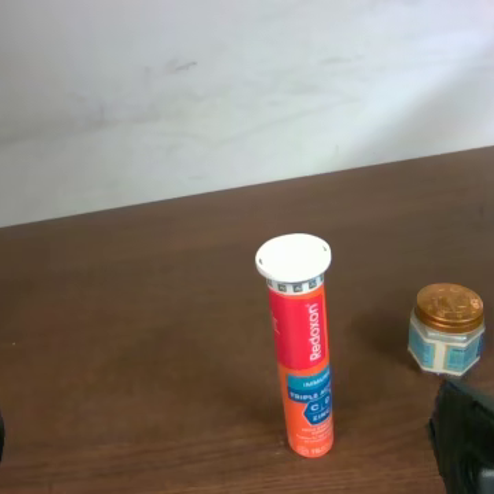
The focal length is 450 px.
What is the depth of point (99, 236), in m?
0.58
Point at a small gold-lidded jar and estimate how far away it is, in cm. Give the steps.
Position in the image: (446, 323)
Endpoints: (440, 372), (453, 285)
Apparent span = sqrt((453 - 440)^2 + (372 - 285)^2) = 88 px
True span ≈ 5.8 cm
Depth = focal length * true span / apparent span = 450 * 5.8 / 88 = 29.7 cm
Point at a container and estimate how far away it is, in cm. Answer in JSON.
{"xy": [294, 255], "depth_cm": 20.0}
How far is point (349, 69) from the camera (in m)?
0.56
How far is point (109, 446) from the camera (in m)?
0.29
